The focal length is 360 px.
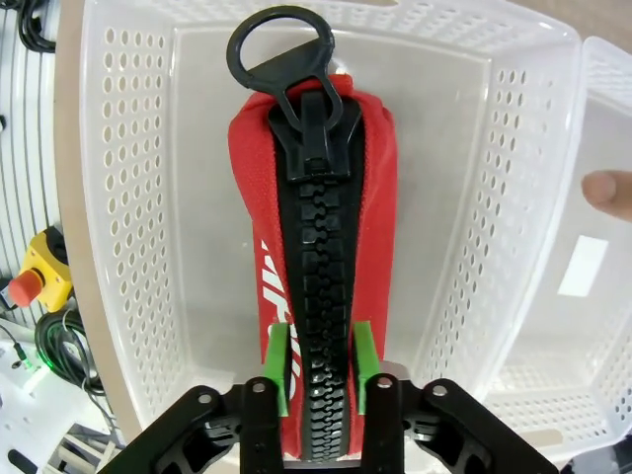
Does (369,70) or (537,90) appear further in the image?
(369,70)

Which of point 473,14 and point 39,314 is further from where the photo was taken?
point 39,314

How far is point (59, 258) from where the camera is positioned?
0.361m

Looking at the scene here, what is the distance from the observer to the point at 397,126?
19.3 centimetres

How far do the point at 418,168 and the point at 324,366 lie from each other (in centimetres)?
13.3

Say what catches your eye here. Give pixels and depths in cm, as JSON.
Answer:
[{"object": "black zip", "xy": [318, 257], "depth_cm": 10.7}]

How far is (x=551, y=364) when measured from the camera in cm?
26.1

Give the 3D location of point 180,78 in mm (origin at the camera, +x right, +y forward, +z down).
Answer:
(-83, 186, -98)

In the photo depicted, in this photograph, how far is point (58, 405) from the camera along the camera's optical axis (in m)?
0.415

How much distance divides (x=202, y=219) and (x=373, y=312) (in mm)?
126

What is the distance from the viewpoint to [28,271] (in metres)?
0.329

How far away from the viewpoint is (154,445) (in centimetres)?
7.3

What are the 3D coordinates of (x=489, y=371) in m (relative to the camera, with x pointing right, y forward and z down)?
(0.091, 0.169, 0.068)

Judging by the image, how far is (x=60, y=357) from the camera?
1.440ft

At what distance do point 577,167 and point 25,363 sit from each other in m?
0.738

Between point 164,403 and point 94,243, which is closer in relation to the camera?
point 94,243

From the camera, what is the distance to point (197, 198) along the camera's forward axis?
0.217 meters

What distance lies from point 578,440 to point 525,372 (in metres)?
0.089
